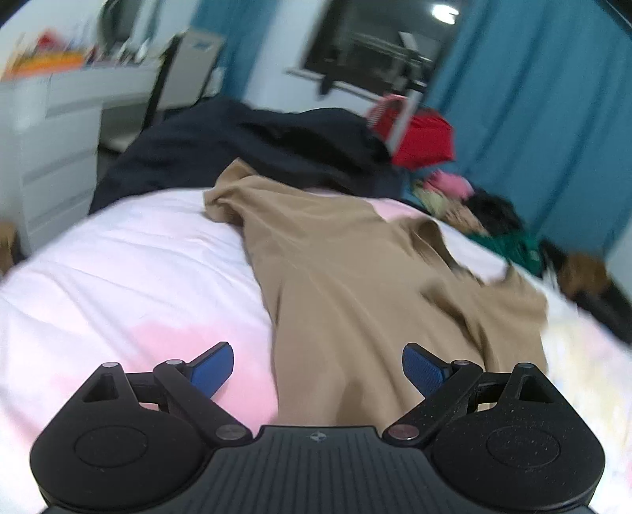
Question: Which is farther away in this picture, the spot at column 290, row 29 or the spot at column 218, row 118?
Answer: That would be the spot at column 290, row 29.

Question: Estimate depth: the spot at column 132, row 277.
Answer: 0.218 m, roughly.

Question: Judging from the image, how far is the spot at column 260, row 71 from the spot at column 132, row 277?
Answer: ~1.765 m

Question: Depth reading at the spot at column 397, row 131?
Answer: It's 0.951 m away.

